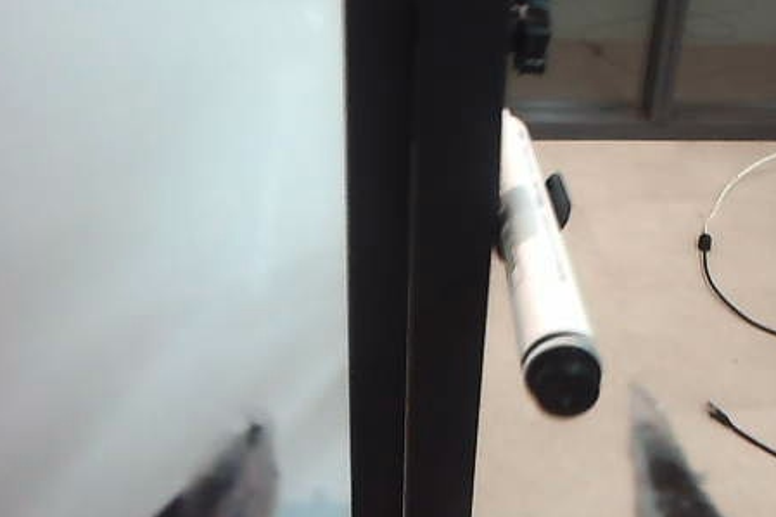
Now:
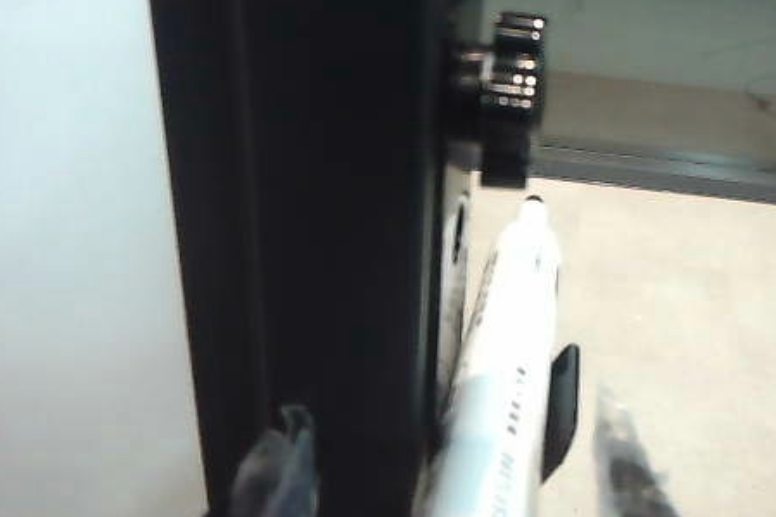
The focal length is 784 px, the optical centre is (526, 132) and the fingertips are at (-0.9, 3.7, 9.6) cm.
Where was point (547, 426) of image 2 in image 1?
[555, 209]
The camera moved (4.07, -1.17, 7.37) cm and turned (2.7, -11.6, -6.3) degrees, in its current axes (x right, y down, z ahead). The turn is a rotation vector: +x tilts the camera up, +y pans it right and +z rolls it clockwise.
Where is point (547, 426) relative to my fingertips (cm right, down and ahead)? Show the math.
In image 1: (555, 209)
Lens distortion: small
Without the rotation = (555, 209) rotated by (-2.7, 11.6, 6.3) degrees = (707, 261)
Shift in y = 261 - 426 = -165 px
Pixels from centre = 261 - 132 = 129 px
Depth = (focal length * move down - pixels from centre * move ahead) / shift = (784 * (-1.17) - 129 * 7.37) / (-165) = (-917.28 - 950.73) / (-165) = -1868.01 / (-165) = 11.3 cm
Right of the camera = (x - centre x) * depth / focal length = (547 - 526) * 11.3 / 784 = 0.3 cm
Down from the camera = (y - centre y) * depth / focal length = (426 - 132) * 11.3 / 784 = 4.2 cm
From the fingertips = (right, down, depth) - fingertips = (0.3, 4.2, 11.3) - (-0.9, 3.7, 9.6) = (1.2, 0.5, 1.7) cm
Between the fingers? maybe
